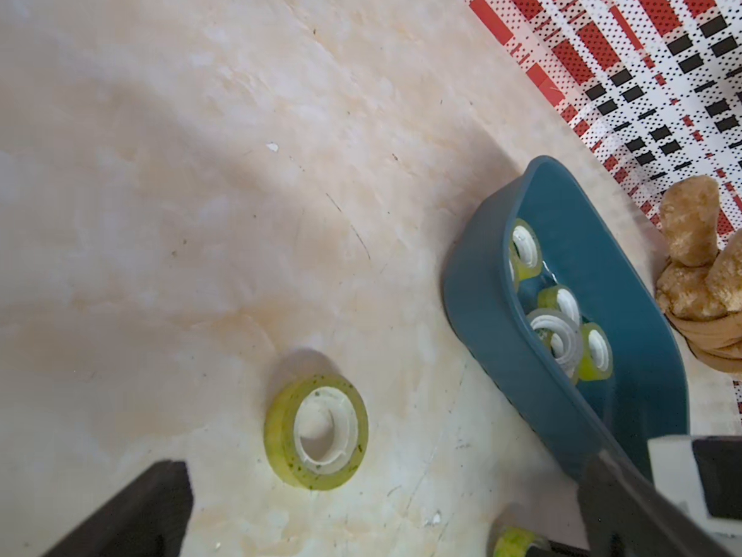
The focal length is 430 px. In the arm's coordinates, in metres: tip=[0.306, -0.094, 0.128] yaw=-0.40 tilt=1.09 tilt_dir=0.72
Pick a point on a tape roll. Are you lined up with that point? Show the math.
Tape roll: at (316, 425)
Where the gripper would land if it went straight down: (200, 473)
Gap right in the image ≈ 0.053 m
Gap up in the image ≈ 0.020 m
Image right, in the arm's axes = (cos(yaw), sin(yaw)) = (cos(-0.40), sin(-0.40)) = (0.921, -0.389)
Image up, in the arm's axes = (-sin(yaw), cos(yaw)) = (0.389, 0.921)
Move = gap right × image right + gap up × image up = 0.053 × (0.921, -0.389) + 0.020 × (0.389, 0.921) = (0.057, -0.002) m
New position = tip + move = (0.306, -0.094) + (0.057, -0.002) = (0.363, -0.096) m
Distance to move = √(0.057² + (-0.002)²) = 0.057 m
Lined up (within 0.02 m)? 0.057 ≥ 0.02, so no
